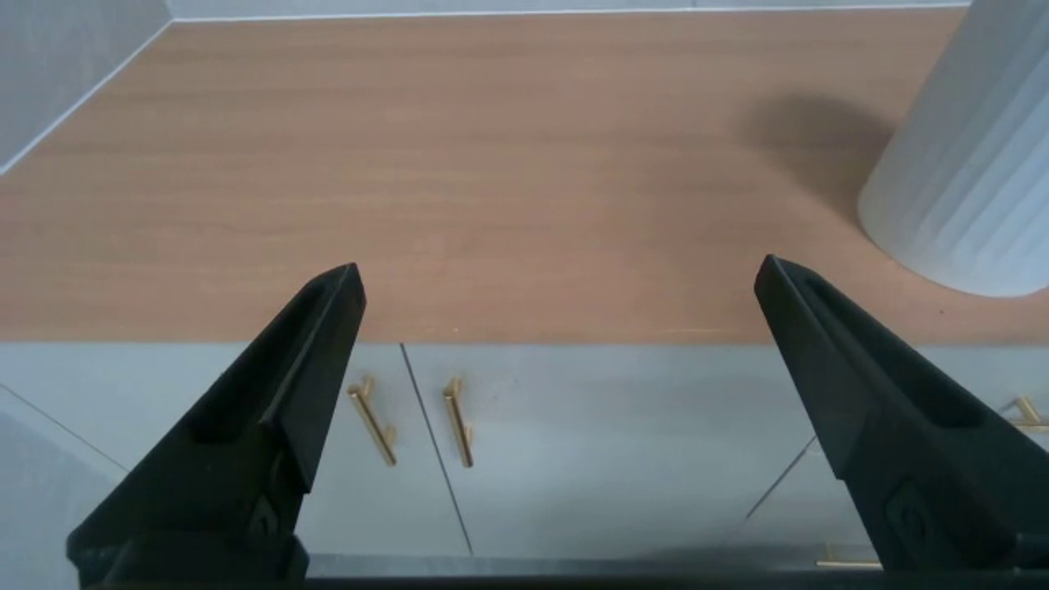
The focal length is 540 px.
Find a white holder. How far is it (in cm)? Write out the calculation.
Pixel: (967, 164)
Edges: (953, 36), (953, 287)
Apparent span = 287 - 36 = 251 px
Actual span ~ 18.9 cm
Depth = focal length * actual span / apparent span = 540 * 18.9 / 251 = 40.7 cm
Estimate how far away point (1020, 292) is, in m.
0.425
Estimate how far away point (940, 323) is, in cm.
41.8
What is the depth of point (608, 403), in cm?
51.3
